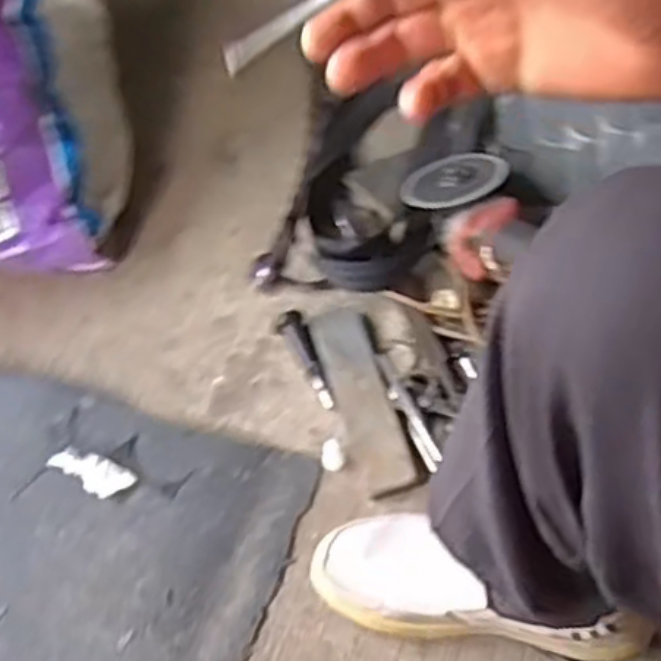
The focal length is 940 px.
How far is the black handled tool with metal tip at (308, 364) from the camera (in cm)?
88.4
